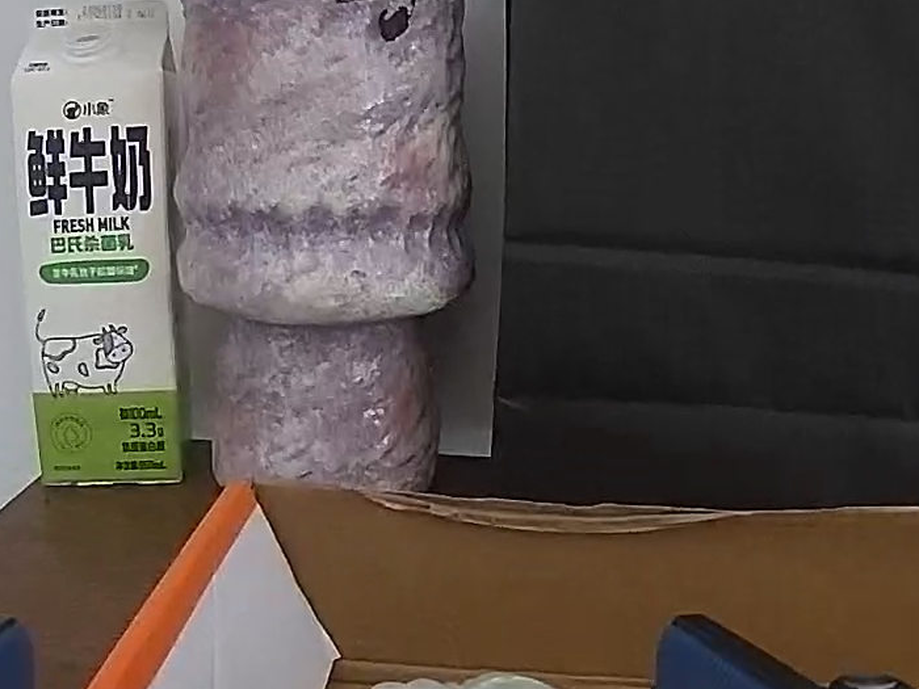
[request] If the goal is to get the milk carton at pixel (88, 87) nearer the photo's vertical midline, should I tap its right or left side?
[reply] left
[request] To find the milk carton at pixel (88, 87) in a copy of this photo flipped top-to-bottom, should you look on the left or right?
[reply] left
